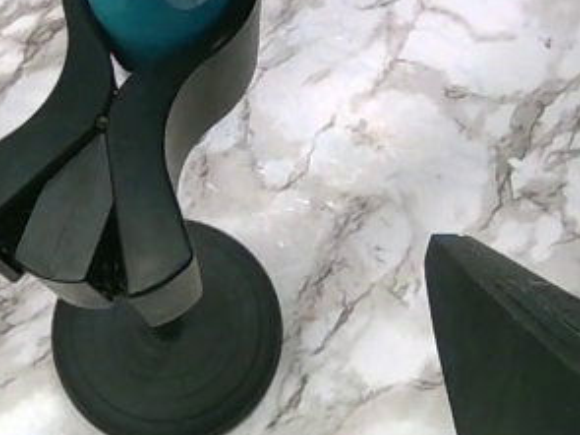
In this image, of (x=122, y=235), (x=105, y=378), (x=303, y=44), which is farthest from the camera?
(x=303, y=44)

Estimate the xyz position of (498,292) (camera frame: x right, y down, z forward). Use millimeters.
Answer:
(30, 11, 114)

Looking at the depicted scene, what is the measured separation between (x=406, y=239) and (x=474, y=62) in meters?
0.12

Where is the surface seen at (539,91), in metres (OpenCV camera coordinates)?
(0.142, -0.072, 0.444)

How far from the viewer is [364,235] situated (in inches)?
15.91

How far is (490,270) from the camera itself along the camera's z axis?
123mm

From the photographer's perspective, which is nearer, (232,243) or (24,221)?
(24,221)

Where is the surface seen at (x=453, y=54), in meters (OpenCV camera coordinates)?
(0.094, -0.095, 0.447)

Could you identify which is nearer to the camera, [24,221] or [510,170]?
[24,221]

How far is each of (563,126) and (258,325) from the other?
8.19 inches

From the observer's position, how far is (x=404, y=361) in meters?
0.39

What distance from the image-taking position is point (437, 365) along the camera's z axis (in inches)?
15.20

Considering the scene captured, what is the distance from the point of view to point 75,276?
0.15 metres

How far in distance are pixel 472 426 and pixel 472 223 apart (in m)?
0.29

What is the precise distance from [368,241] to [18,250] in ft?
0.88

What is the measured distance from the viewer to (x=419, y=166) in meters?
0.42

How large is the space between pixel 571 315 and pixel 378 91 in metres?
0.34

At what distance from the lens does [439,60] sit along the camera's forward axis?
0.45 meters

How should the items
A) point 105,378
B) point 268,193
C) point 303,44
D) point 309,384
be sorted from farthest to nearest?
point 303,44 → point 268,193 → point 309,384 → point 105,378

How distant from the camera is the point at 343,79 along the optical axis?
17.07 inches

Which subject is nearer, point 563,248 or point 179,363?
point 179,363

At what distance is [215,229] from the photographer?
39.3cm

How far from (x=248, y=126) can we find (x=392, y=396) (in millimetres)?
157
